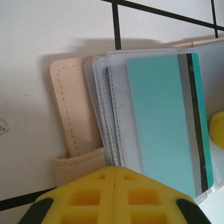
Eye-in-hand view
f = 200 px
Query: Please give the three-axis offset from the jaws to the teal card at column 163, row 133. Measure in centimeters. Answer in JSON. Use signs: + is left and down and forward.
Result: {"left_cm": -2.5, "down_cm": -1.3, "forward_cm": 1.7}
